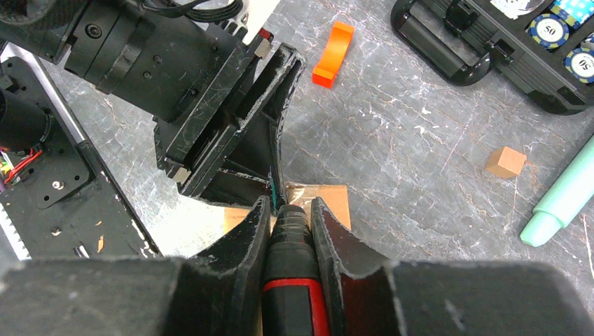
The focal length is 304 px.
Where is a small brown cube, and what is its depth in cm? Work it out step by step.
Position in the image: (506, 161)
Opposite edges: (499, 177), (511, 148)
Span in the image = √((511 - 499)² + (177 - 148)²) = 31 px
Actual span ≈ 3.5 cm
Distance from the camera = focal length · actual span / span in the image = 304 · 3.5 / 31 = 34.3 cm
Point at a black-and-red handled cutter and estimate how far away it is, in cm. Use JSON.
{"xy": [290, 281], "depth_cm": 9.8}
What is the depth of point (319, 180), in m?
0.355
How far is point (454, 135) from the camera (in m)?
0.362
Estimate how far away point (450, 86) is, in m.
0.374
